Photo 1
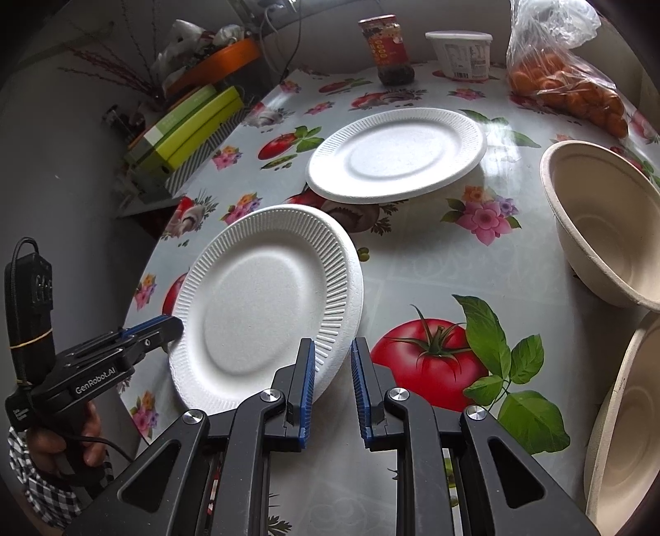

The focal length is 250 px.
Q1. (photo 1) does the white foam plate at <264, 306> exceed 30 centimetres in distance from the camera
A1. Nope

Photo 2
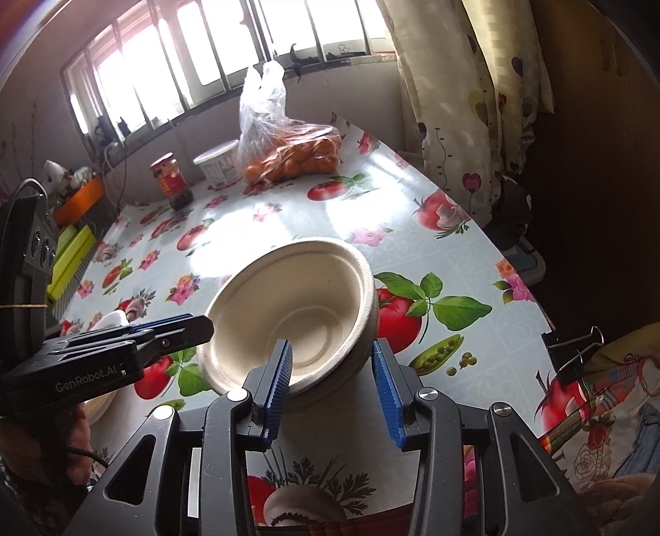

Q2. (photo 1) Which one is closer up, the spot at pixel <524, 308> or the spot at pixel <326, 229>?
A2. The spot at pixel <524, 308>

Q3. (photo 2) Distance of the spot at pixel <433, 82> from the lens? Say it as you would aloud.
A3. Thirty-five centimetres

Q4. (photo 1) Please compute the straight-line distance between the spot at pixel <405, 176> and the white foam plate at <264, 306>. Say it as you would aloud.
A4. Fifteen centimetres

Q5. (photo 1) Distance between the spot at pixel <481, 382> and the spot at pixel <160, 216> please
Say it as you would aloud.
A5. One hundred nine centimetres

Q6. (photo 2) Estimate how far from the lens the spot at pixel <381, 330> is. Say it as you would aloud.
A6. Twenty centimetres

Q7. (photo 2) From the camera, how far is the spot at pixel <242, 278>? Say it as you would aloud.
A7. Twenty centimetres

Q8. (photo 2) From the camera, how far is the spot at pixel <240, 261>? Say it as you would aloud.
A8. Thirty-one centimetres

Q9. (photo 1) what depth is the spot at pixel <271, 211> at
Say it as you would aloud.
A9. Nineteen centimetres

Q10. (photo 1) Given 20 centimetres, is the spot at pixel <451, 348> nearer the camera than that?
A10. Yep

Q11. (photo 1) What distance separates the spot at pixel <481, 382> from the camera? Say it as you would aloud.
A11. Eleven centimetres

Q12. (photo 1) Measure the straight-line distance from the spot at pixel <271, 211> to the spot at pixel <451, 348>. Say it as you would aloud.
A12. Sixteen centimetres

